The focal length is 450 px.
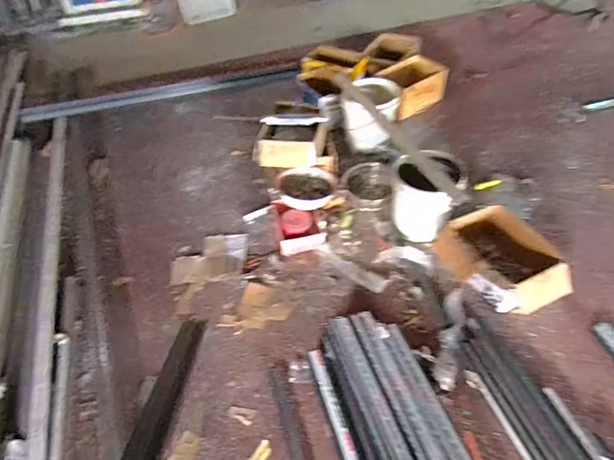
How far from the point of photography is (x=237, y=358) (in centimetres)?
167.5

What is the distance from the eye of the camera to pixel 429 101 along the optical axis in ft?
8.77

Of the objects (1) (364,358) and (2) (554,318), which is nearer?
(1) (364,358)

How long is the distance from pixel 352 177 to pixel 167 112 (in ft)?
4.20

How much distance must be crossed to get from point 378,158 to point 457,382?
136.5 centimetres

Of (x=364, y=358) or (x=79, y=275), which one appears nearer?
(x=364, y=358)

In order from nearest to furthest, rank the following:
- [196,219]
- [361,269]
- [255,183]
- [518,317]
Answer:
[518,317] < [361,269] < [196,219] < [255,183]

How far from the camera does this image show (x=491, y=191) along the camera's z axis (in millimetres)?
2192

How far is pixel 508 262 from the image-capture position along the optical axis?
1719mm

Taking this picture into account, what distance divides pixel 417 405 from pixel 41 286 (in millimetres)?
1580

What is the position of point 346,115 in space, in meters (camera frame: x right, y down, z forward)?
(0.209, -0.605, 2.355)

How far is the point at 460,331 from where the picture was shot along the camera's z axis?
1623 mm

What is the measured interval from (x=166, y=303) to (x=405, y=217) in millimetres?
1078

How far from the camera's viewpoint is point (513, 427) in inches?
55.51

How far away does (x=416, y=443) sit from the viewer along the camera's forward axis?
1314mm

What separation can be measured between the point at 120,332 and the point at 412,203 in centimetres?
130.5

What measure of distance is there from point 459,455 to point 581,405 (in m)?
0.52

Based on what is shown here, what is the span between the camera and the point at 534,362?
1.51 meters

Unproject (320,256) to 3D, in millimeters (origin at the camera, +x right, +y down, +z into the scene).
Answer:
(61, 117, 1986)

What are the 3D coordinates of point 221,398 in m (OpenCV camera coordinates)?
(-0.301, 0.590, 1.561)

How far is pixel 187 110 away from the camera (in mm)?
2724

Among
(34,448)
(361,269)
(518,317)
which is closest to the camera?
(34,448)
